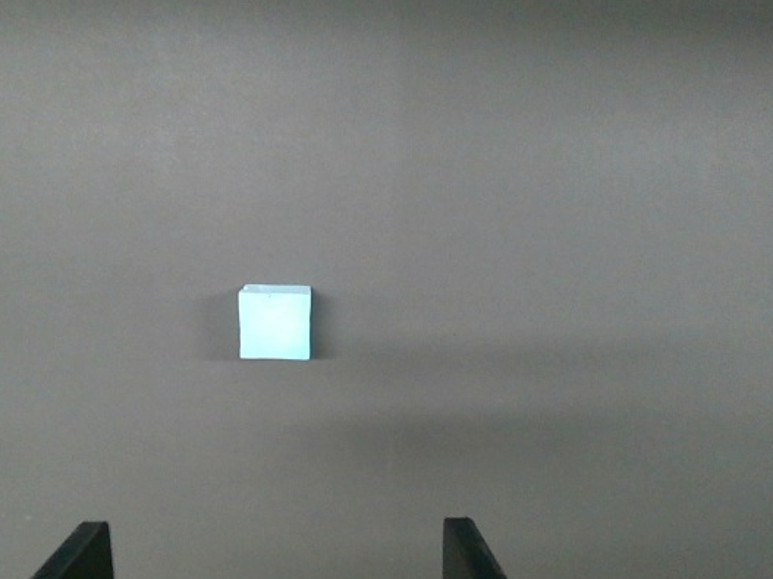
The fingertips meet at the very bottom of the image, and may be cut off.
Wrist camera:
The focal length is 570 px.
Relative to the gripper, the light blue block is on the left.
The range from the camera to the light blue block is 0.487 metres.
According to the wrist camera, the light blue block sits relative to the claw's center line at 0.061 metres up.
